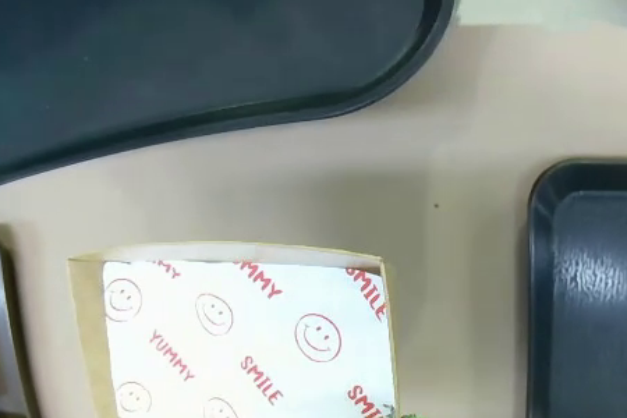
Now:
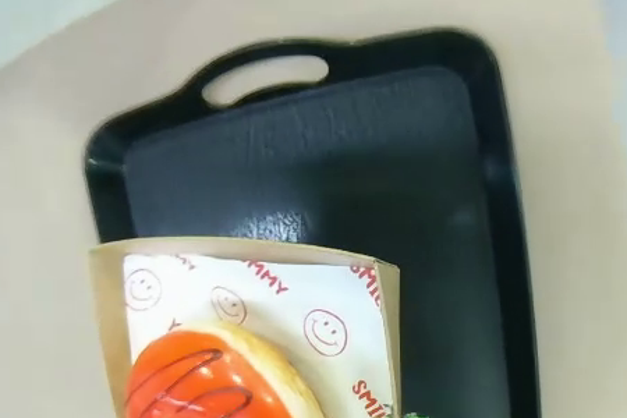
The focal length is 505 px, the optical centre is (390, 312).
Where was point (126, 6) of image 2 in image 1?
[574, 42]
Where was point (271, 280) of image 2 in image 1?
moved
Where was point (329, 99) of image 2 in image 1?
out of view
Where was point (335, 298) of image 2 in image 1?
moved
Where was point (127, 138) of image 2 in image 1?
[575, 187]
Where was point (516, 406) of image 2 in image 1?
out of view
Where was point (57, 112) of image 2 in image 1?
[467, 124]
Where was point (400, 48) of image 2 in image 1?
out of view
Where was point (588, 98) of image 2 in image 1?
out of view
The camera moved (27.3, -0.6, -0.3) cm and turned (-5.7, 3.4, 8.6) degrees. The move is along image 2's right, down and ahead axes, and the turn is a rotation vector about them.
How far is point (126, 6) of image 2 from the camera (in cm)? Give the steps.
Same point in image 1: (574, 42)
Lens distortion: too large to triangulate
Estimated depth ≈ 28.7 cm
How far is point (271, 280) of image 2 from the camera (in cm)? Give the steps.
Same point in image 1: it moved, so can't triangulate
Estimated depth ≈ 15.6 cm
